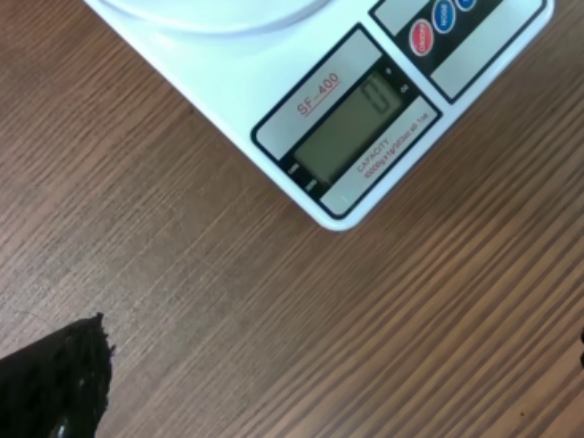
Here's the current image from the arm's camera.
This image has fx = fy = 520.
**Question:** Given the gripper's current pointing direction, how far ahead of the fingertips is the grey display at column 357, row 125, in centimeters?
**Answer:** 14.0 centimeters

